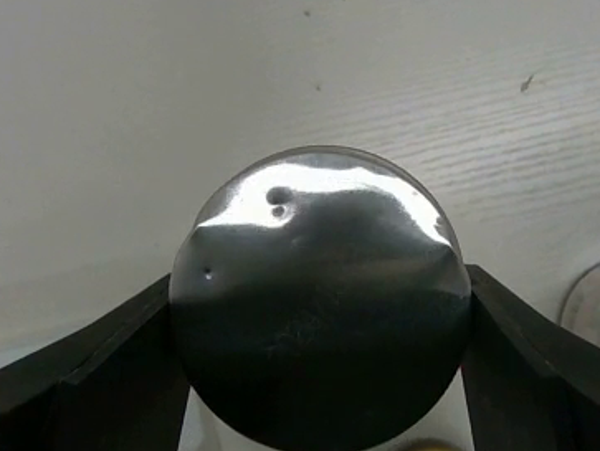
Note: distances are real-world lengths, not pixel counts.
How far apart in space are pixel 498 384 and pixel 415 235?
29 mm

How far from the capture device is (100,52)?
283 millimetres

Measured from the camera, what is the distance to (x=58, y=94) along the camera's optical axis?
28.6 centimetres

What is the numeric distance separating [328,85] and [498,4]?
0.258 ft

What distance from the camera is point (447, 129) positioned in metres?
0.265

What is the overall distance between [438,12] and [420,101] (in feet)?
0.126

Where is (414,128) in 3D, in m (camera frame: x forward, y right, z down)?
(0.266, 0.048, -0.041)

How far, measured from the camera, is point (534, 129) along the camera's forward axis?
0.260 meters

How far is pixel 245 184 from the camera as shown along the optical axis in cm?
12.4

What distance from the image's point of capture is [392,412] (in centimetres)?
11.9

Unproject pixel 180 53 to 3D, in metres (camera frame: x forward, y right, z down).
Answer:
(0.279, -0.050, -0.073)

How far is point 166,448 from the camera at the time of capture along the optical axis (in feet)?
0.409

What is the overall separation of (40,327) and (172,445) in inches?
7.06

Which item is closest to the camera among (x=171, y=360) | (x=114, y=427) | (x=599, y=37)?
(x=114, y=427)

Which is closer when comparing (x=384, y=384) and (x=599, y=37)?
(x=384, y=384)

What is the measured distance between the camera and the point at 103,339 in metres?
0.104

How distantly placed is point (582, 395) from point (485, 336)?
0.042 metres

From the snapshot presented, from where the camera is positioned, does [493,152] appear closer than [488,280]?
No

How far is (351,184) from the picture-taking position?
0.395 ft

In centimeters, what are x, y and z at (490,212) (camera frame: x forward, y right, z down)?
(26.3, 7.8, -0.5)

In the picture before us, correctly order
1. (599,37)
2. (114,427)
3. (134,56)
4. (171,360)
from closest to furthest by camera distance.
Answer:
(114,427) → (171,360) → (599,37) → (134,56)

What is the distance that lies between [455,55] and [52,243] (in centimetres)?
18.9

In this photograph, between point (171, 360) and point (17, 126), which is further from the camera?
point (17, 126)
